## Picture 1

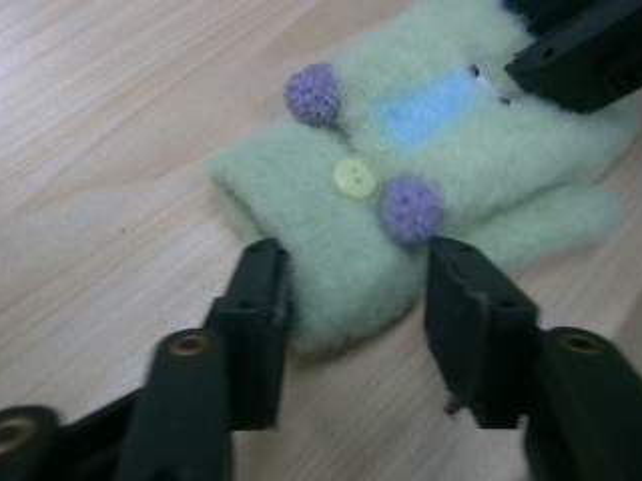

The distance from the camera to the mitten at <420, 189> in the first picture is 0.103m.
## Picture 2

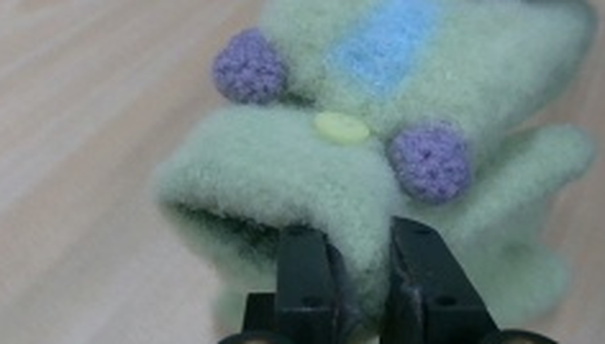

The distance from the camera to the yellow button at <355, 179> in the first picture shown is 0.107m.
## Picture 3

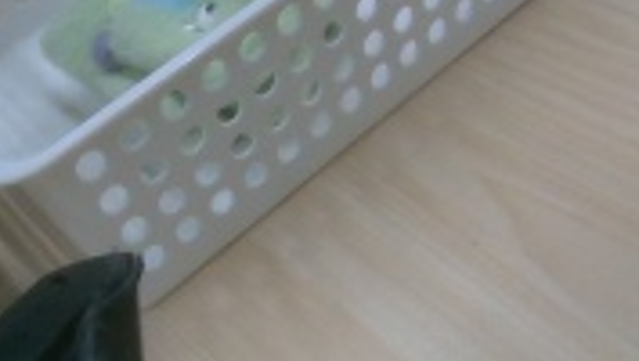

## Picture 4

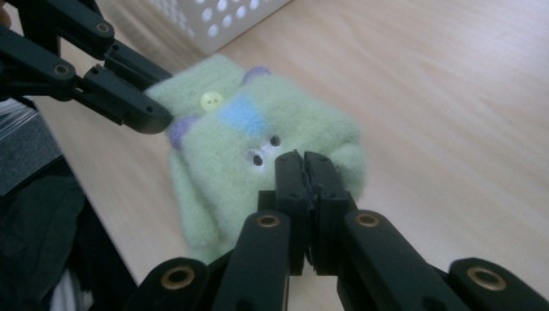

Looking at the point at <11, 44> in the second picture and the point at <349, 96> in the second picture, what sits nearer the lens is the point at <349, 96> in the second picture.
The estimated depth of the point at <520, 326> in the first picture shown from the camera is 0.066m.
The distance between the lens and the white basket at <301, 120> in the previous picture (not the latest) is 0.271m.
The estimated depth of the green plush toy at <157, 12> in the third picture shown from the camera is 0.308m.
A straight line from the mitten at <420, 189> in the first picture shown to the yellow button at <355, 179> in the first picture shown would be 0.016m long.
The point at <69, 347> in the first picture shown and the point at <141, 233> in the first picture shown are 0.033m apart.
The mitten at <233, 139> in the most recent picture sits 0.108m from the camera.
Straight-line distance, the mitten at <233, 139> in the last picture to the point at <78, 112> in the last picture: 0.214m.
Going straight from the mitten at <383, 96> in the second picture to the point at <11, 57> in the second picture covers 0.161m.
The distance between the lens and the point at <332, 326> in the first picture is 0.099m.
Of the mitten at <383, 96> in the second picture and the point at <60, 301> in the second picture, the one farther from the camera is the point at <60, 301> in the second picture.
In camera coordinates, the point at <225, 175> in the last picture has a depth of 0.103m.
